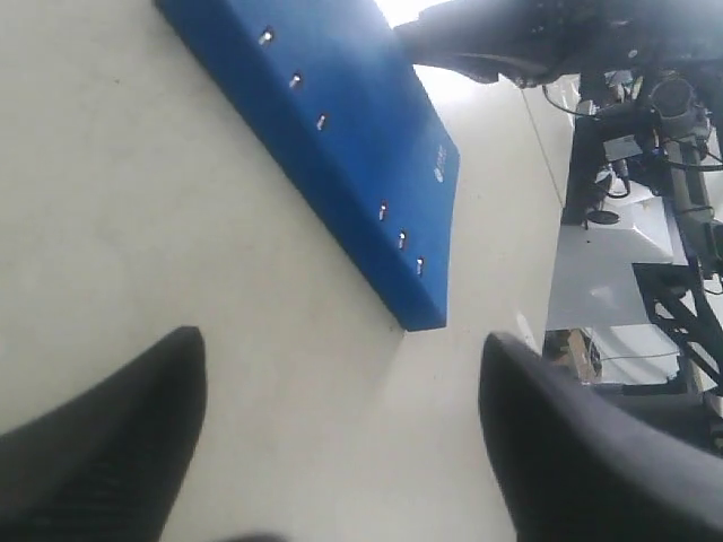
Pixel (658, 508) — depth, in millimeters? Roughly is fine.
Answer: Roughly 62 millimeters.
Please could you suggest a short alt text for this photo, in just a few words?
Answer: Wrist-camera view of a tabletop object
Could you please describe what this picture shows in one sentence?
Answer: A blue, box-like object with small shiny metal pieces along its side is on or just above a pale surface, with dark gripper fingers blurred in the foreground and dark equipment in the background.
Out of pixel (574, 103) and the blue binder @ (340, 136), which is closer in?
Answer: That's the blue binder @ (340, 136).
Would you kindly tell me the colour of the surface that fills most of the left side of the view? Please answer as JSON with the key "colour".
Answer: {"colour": "beige"}
